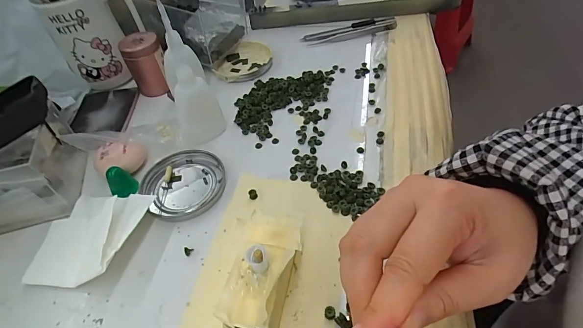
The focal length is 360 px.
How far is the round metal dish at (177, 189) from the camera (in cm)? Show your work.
Opposite edges: (140, 184), (226, 184)
Actual span ≈ 8.1 cm
Span in pixels = 226 - 140 = 86 px
Depth = focal length × actual span / span in pixels = 360 × 8.1 / 86 = 33.9 cm
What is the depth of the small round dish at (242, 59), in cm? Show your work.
Opposite edges: (212, 69), (268, 69)
Actual span ≈ 7.4 cm
Span in pixels = 268 - 212 = 56 px
Depth = focal length × actual span / span in pixels = 360 × 7.4 / 56 = 47.6 cm
